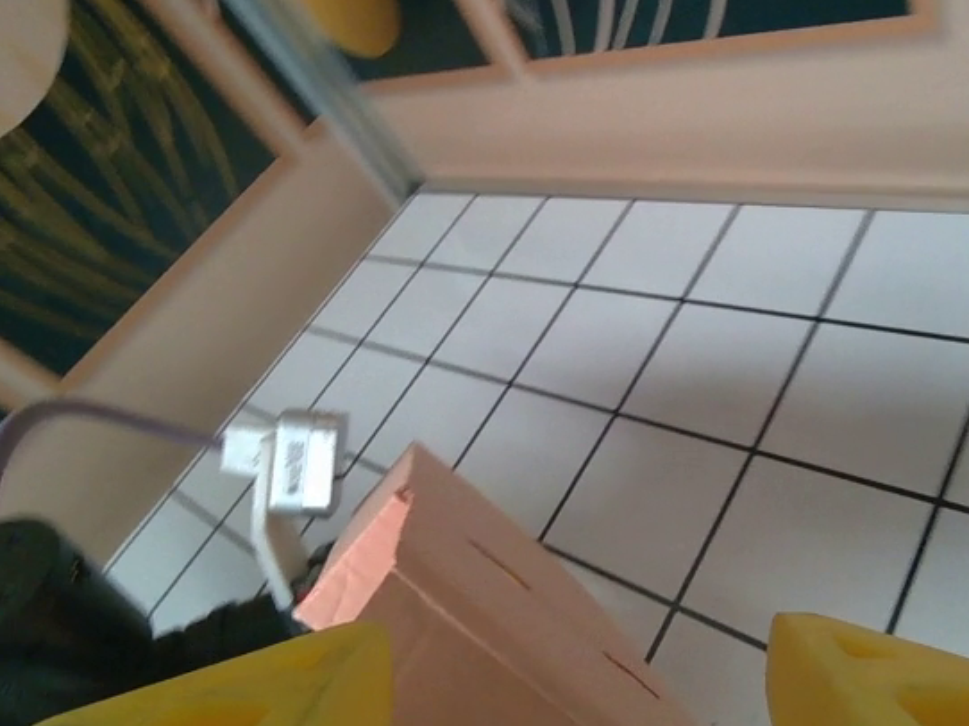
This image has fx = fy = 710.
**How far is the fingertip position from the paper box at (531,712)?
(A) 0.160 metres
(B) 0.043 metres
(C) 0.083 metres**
(B)

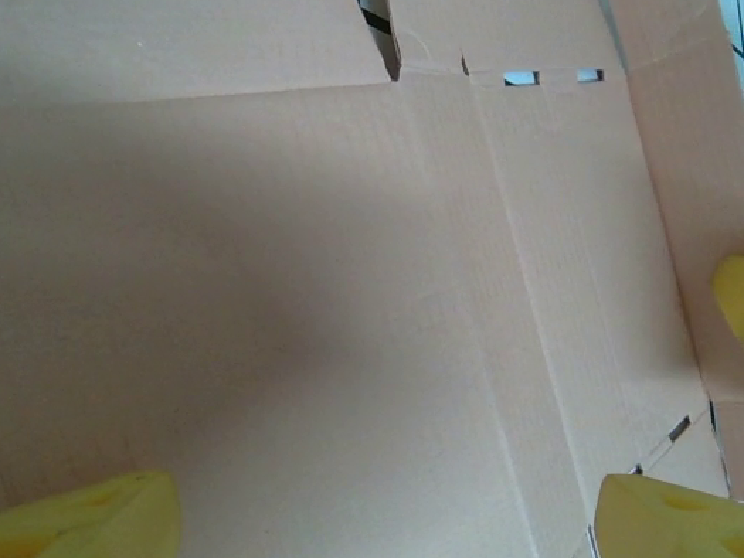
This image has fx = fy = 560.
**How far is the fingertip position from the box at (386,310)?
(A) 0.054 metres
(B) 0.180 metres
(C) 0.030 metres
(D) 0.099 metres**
(A)

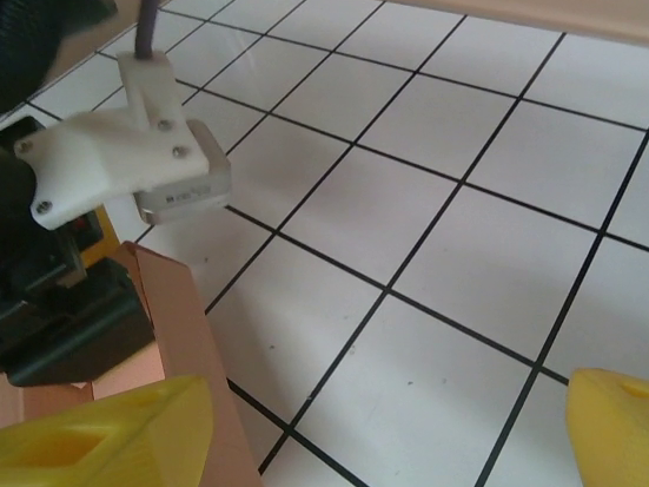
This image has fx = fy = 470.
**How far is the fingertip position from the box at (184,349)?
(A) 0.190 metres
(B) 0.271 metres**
(A)

